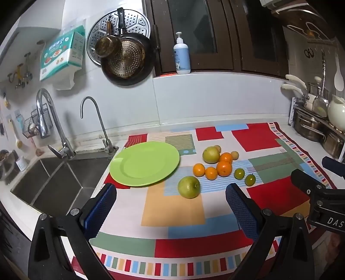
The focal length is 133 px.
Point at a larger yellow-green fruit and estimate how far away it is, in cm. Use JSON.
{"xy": [211, 154], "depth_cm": 35.3}
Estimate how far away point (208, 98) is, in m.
0.517
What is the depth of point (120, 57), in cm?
38.7
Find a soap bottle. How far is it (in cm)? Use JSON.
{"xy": [181, 55], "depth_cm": 43.1}
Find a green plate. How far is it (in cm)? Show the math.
Pixel: (144, 164)
Endpoints: (110, 174), (179, 153)
Apparent size = √((179 - 110)² + (174 - 153)²) = 72 px
True size ≈ 21.9 cm
Distance = focal length · true size / apparent size = 133 · 21.9 / 72 = 40.5 cm
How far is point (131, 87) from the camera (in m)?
0.495
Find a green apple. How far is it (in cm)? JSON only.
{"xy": [189, 187], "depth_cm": 26.3}
